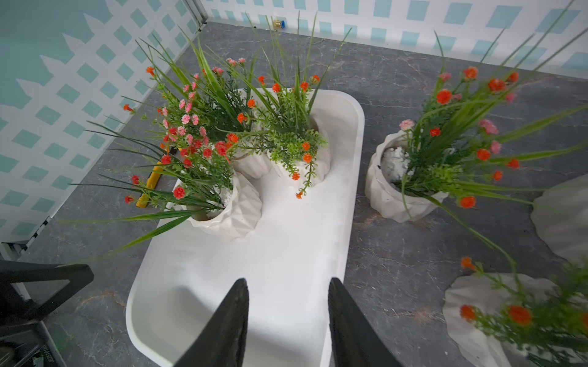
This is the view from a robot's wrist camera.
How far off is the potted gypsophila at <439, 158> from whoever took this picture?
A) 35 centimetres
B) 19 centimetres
B
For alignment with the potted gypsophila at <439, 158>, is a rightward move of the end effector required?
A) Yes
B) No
A
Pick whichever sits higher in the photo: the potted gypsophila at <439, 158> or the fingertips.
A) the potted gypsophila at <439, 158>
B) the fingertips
A
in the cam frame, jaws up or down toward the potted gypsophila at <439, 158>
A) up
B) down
A
